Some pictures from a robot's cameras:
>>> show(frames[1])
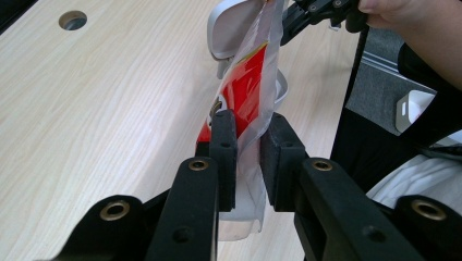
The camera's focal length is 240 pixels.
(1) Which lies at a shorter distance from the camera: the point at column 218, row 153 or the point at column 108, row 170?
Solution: The nearer one is the point at column 218, row 153.
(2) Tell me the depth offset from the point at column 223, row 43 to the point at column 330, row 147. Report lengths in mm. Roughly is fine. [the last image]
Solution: By about 96 millimetres.
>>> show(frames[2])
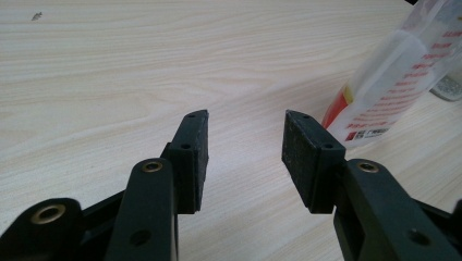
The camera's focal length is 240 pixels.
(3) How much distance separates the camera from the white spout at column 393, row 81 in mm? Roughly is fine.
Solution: About 132 millimetres.
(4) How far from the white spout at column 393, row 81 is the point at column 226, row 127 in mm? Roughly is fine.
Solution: Estimated: 115 millimetres.
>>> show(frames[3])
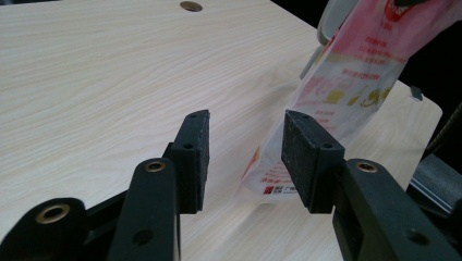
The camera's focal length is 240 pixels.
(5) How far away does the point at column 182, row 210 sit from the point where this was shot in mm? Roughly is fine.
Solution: Approximately 86 millimetres.
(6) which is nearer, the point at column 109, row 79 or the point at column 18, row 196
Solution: I'd say the point at column 18, row 196.
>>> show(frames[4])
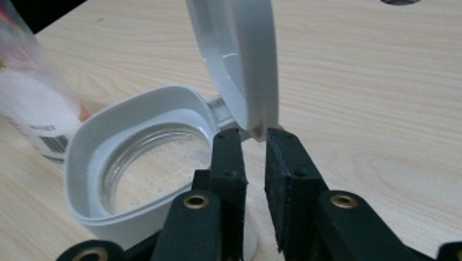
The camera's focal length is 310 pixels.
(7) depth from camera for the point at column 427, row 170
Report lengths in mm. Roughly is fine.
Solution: It's about 217 millimetres away.
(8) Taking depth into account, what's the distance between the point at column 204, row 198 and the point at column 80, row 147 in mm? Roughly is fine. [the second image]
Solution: I'd say 89 millimetres.
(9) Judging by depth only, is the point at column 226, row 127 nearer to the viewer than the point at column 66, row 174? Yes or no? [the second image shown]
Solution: No
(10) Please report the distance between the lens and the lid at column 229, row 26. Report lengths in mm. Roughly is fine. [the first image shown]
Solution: The camera is 267 millimetres from the lid at column 229, row 26.
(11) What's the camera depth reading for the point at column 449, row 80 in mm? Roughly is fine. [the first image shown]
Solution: Its depth is about 354 millimetres.
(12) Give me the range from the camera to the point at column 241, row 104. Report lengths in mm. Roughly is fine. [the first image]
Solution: 119 millimetres from the camera.
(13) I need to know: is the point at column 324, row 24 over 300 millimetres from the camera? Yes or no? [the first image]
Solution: Yes
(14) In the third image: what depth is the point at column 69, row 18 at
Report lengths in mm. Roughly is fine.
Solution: 386 millimetres or so.
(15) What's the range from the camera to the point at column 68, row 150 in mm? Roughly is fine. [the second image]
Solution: Looks like 152 millimetres.
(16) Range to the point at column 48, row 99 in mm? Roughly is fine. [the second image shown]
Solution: The depth is 171 millimetres.
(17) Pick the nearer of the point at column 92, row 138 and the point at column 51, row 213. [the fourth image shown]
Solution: The point at column 92, row 138 sits closer.
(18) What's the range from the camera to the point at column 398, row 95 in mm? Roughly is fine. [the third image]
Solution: 476 millimetres or so.
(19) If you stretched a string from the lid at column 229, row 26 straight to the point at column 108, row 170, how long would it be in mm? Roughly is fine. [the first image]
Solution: My estimate is 258 millimetres.
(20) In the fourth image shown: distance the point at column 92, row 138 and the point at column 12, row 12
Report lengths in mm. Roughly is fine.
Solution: Around 91 millimetres.
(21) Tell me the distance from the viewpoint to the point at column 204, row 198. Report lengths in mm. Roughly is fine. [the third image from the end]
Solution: Looks like 151 millimetres.
